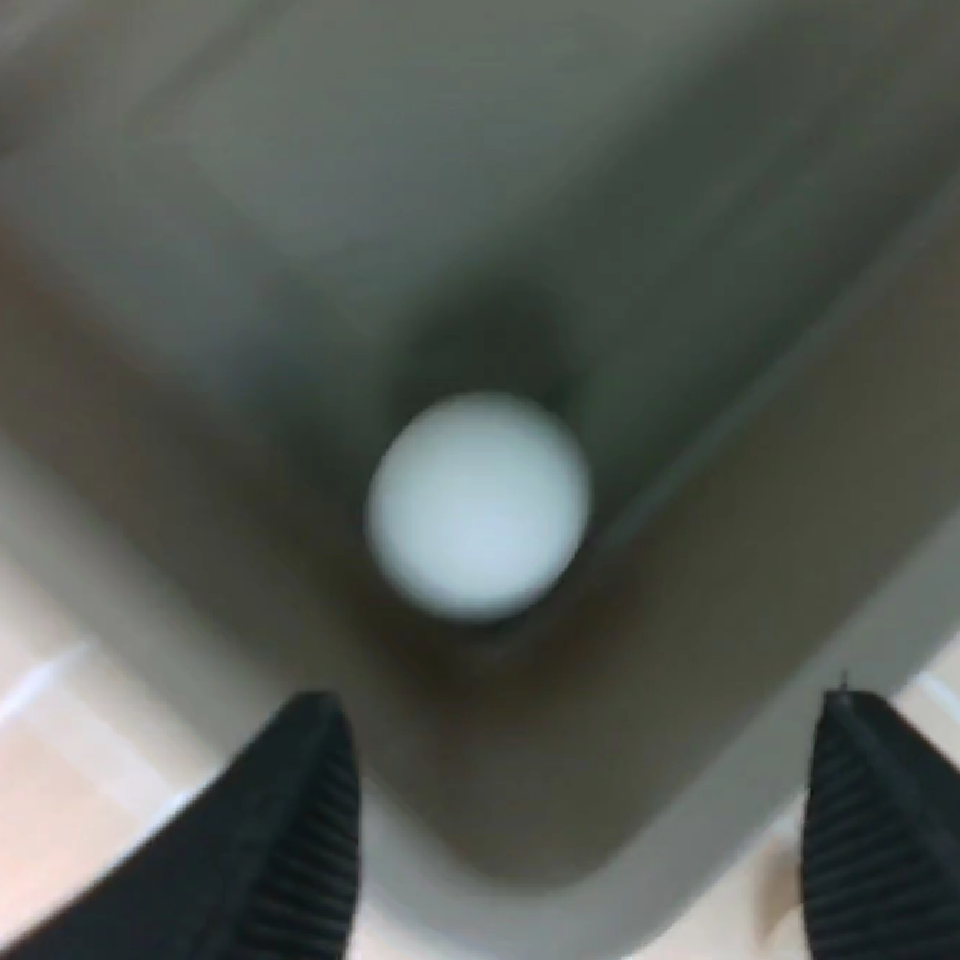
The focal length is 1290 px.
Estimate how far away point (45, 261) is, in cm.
26.5
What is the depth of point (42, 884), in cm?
27.3
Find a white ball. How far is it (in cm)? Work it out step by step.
Pixel: (478, 492)
Endpoints: (415, 601), (542, 409)
Size in pixels = sqrt((542 - 415)^2 + (601 - 409)^2) = 230 px
Real size: about 4.5 cm
Distance from the camera = focal length * real size / size in pixels = 1290 * 4.5 / 230 = 25.2 cm
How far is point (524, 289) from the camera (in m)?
0.280
